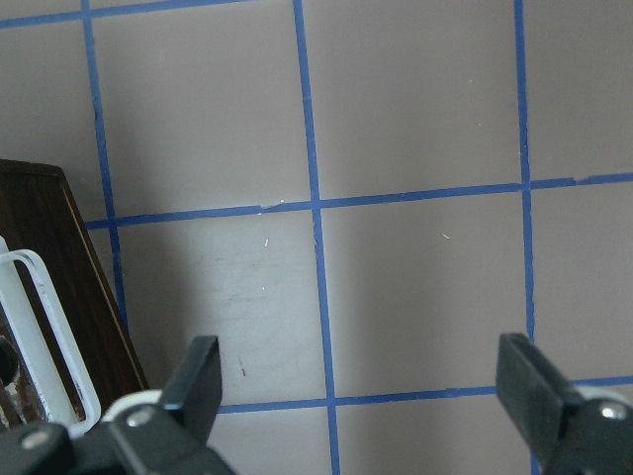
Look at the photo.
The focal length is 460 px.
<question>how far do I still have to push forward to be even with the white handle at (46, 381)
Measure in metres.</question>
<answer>0.191 m from the fingertips.</answer>
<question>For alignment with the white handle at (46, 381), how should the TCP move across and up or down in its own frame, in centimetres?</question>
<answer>Aligning the claw with the white handle at (46, 381) in the end effector's frame takes 24.2 cm left and 12.3 cm down.</answer>
